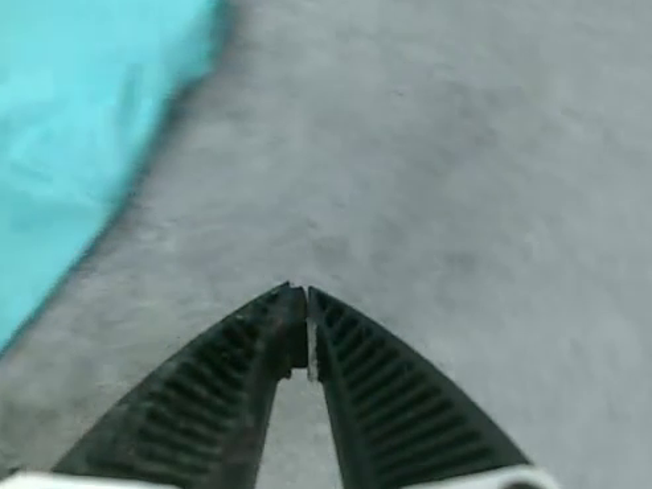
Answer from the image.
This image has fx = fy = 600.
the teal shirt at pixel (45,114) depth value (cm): 27
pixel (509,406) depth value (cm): 38
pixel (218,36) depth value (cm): 30
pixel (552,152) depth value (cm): 39
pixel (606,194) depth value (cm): 41
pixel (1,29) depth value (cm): 26
